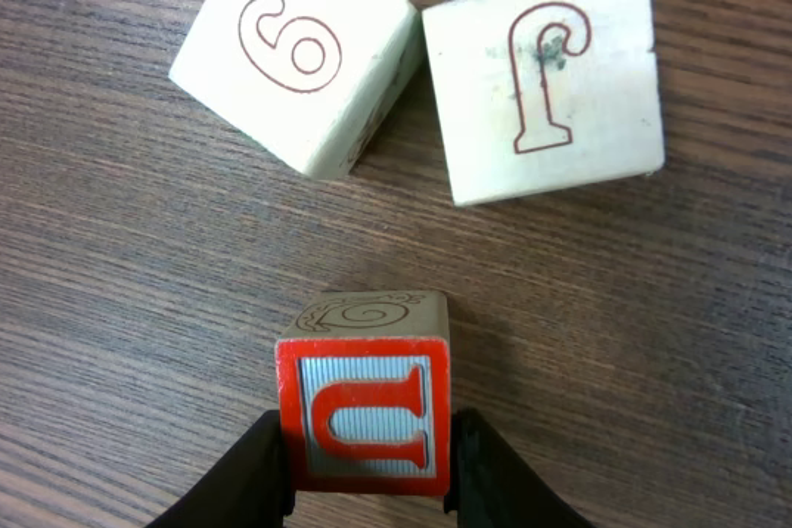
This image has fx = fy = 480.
[request] When the pale wooden cube at x=300, y=67 is moved to the numbered block at x=544, y=73, does it go right or left in the photo?
[A] left
[B] right
[reply] B
[request] With this view, which vertical direction should the gripper go to avoid bumping into the pale wooden cube at x=300, y=67?
[A] up
[B] down
[reply] B
